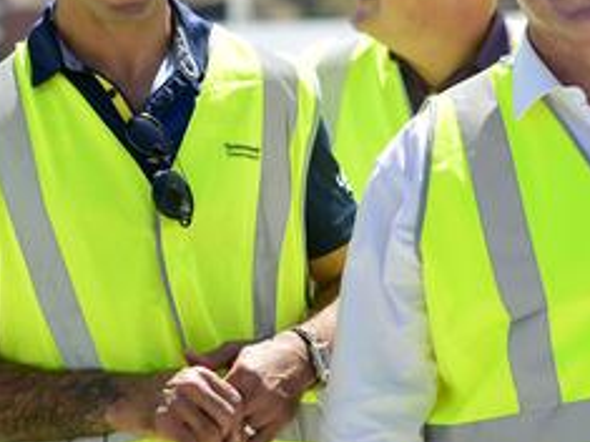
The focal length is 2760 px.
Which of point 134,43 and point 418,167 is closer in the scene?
point 418,167

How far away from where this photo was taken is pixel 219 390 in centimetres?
460

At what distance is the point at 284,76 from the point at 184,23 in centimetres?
22

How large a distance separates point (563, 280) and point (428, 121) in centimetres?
36

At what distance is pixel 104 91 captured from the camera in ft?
16.2

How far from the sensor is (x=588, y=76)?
4318mm

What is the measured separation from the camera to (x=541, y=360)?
4068mm

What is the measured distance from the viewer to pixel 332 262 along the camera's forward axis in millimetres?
5059

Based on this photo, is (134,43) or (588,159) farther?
(134,43)

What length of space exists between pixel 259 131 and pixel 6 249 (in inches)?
19.9

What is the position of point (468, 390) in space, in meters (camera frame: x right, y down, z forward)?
(0.26, 0.25, 4.14)

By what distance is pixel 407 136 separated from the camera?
426cm

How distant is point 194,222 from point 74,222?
0.21 metres

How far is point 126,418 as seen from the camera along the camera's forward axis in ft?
15.3

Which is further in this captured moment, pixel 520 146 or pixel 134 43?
pixel 134 43

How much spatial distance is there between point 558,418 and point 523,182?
36cm

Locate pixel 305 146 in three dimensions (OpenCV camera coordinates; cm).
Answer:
(2, -13, 500)

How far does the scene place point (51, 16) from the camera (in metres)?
5.08

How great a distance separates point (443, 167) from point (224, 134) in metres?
0.84

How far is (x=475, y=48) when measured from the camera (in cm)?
613

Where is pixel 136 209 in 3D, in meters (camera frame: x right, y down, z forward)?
(-0.28, -0.02, 4.85)
